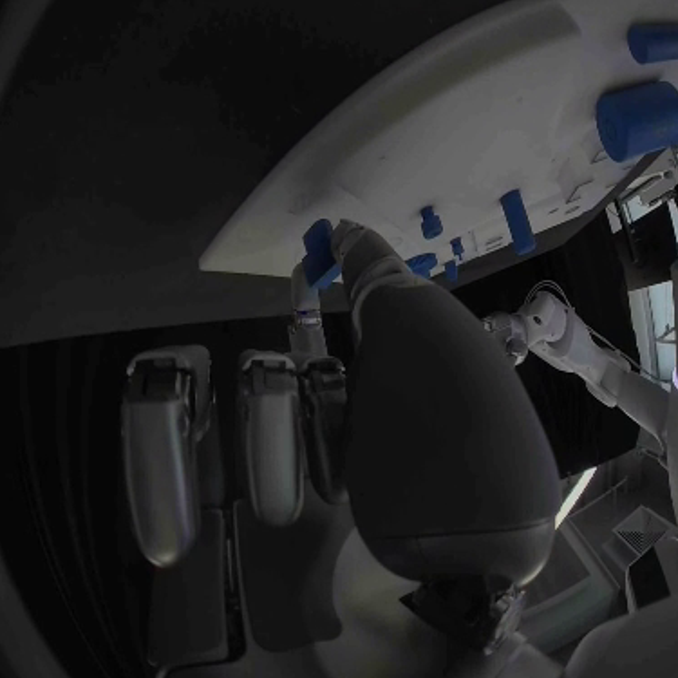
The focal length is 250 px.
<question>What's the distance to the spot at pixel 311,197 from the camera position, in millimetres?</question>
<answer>Approx. 123 mm.</answer>
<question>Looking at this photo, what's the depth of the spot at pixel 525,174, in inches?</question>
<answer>Approx. 4 in.</answer>
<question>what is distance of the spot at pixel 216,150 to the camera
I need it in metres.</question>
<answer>Approx. 0.08 m.</answer>
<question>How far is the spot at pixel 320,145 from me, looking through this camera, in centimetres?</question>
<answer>Approx. 9 cm.</answer>
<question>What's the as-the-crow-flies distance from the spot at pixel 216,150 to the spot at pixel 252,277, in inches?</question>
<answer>Approx. 5 in.</answer>
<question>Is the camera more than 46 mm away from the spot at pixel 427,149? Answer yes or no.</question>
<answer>Yes.</answer>
